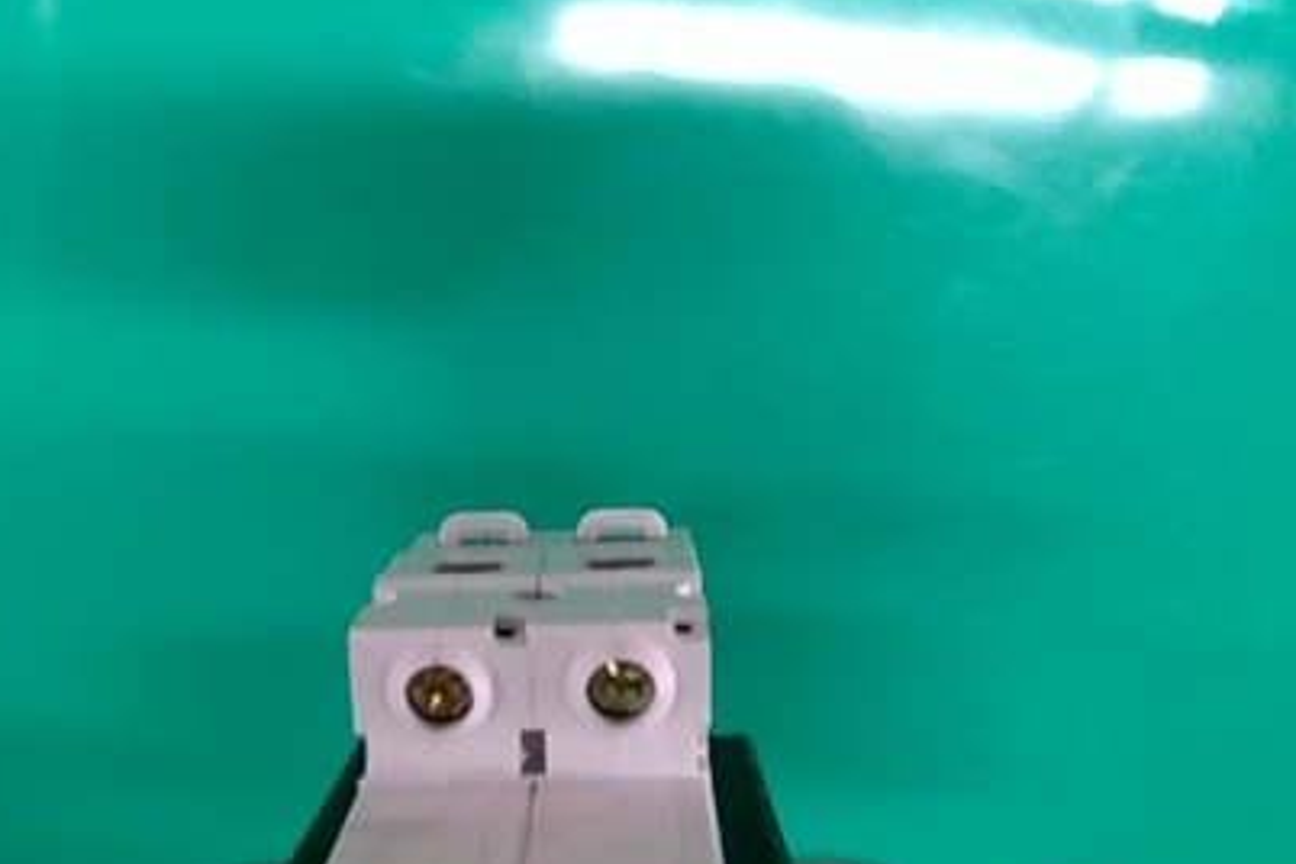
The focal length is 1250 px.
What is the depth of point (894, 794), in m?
0.20
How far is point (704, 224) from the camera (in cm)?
18.5
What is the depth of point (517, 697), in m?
0.13
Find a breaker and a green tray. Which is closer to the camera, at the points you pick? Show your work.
Breaker: at (527, 859), depth ≈ 11.6 cm
Green tray: at (1049, 375), depth ≈ 18.7 cm
Compare the depths: 11.6 < 18.7
Closer to the camera: breaker
